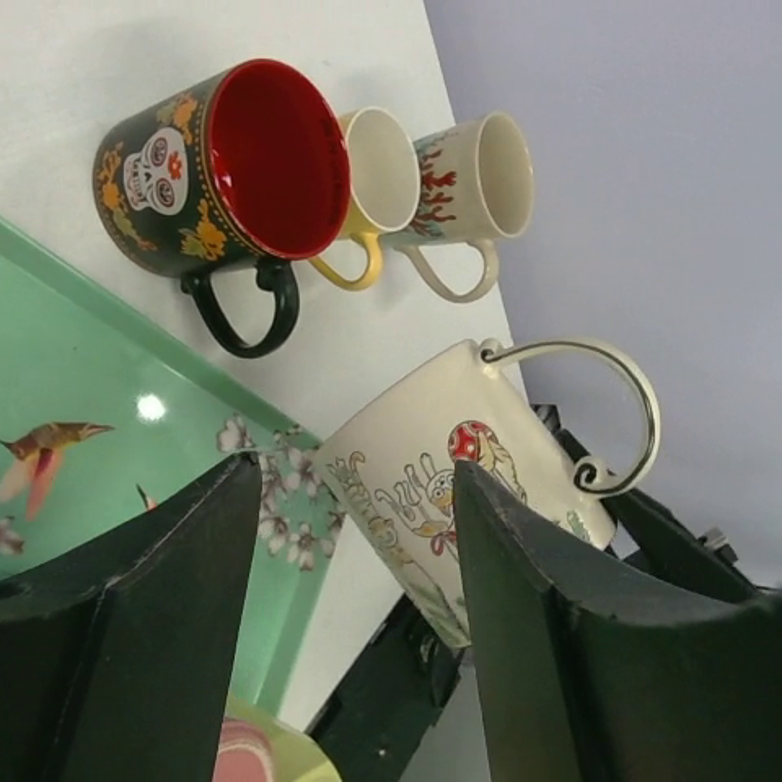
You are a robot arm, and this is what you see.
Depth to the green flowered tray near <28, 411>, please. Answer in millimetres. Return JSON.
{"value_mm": 340}
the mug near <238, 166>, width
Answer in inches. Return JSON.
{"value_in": 5.5}
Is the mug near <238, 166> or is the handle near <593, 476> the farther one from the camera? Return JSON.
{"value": "mug"}
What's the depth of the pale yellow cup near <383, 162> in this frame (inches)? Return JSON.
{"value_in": 17.5}
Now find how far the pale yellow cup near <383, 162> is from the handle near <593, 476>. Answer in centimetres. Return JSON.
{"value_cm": 27.4}
